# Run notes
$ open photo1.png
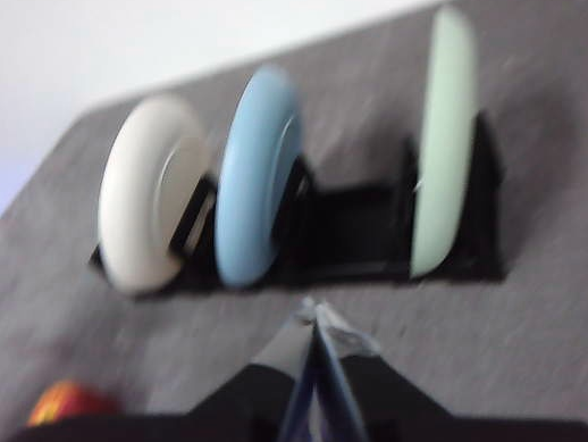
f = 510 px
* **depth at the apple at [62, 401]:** 44.3 centimeters
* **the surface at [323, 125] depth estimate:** 63.4 centimeters
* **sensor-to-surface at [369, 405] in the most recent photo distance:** 8.2 centimeters
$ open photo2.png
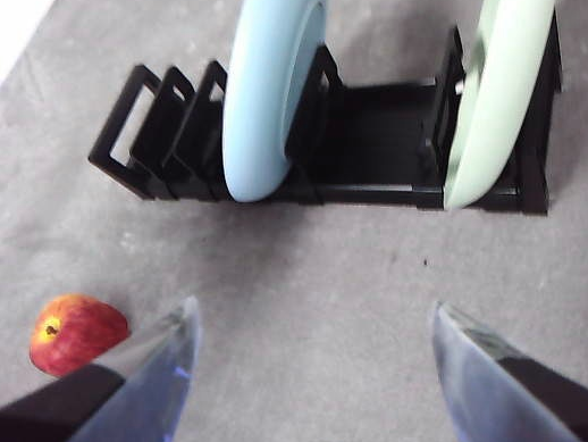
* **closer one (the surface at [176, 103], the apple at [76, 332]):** the apple at [76, 332]
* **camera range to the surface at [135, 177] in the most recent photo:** 52.3 centimeters
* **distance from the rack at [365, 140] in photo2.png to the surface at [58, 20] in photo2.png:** 66.9 centimeters
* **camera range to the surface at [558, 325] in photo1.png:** 34.9 centimeters
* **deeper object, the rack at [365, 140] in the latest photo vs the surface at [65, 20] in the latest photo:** the surface at [65, 20] in the latest photo
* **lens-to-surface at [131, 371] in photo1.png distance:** 52.0 centimeters
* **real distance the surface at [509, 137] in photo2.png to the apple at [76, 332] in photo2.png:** 35.2 centimeters
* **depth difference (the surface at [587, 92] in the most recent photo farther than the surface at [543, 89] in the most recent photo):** 6.8 centimeters
